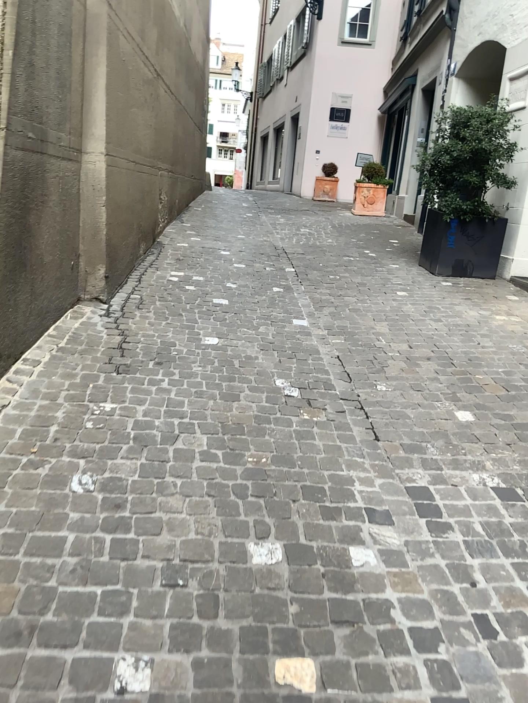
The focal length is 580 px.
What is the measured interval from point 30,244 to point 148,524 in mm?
1701

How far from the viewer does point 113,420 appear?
8.38 feet

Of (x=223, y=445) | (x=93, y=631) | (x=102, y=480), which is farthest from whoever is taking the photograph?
(x=223, y=445)

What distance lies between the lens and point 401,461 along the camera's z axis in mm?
2535

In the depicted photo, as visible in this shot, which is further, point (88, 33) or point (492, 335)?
point (492, 335)

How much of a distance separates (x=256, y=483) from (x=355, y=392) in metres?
1.08

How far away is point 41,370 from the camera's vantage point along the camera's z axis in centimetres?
291

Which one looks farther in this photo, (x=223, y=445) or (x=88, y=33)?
(x=88, y=33)

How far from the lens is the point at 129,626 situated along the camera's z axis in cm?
156

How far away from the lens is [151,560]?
1794 mm

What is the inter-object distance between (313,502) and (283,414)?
69 cm

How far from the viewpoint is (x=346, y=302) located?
15.6ft

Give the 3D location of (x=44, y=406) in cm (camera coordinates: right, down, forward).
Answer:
(-97, 28, 259)

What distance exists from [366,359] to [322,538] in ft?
5.76

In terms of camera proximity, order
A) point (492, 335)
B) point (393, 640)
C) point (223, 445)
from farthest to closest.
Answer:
point (492, 335)
point (223, 445)
point (393, 640)

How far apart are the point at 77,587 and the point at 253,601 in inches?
19.8

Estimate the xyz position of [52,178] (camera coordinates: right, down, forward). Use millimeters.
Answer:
(-1152, -905, 3195)

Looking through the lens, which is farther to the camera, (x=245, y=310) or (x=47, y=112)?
(x=245, y=310)

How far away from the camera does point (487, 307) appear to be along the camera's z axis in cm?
478

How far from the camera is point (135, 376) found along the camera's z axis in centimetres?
300

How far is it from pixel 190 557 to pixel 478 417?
175cm

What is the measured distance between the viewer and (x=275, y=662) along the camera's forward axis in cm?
152

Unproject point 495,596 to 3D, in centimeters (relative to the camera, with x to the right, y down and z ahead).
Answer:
(73, 79, 184)
